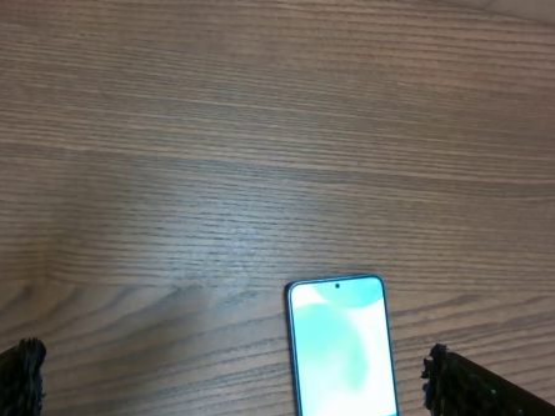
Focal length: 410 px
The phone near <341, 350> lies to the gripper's right.
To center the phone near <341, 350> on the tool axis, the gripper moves 7 centimetres right and 13 centimetres down.
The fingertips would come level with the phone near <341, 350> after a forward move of 15 centimetres.
